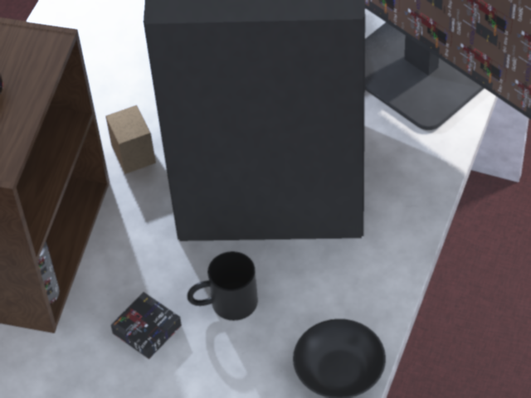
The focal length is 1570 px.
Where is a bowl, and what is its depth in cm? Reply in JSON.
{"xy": [339, 358], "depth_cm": 234.1}
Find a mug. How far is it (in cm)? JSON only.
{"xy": [229, 286], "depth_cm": 242.6}
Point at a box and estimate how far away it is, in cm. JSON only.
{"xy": [146, 325], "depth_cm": 236.4}
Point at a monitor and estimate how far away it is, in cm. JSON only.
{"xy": [448, 55], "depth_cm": 255.3}
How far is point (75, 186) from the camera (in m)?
2.548
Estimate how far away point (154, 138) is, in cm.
261.4
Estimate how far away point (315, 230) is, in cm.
245.7
